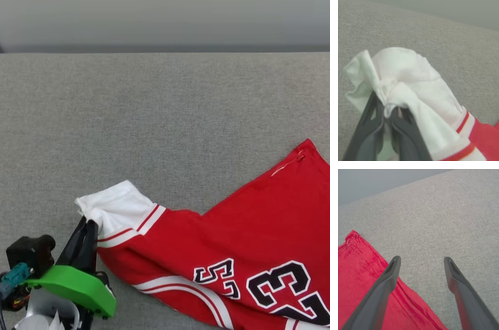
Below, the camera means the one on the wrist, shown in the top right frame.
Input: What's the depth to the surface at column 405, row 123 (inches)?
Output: 3.1 inches
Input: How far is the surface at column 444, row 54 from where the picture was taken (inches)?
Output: 12.4 inches
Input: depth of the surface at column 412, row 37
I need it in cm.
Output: 31.6 centimeters
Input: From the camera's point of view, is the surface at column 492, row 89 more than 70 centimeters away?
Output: no
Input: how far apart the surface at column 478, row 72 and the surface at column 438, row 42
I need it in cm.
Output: 7.8 centimeters
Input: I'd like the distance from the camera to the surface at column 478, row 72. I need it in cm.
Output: 31.6 centimeters
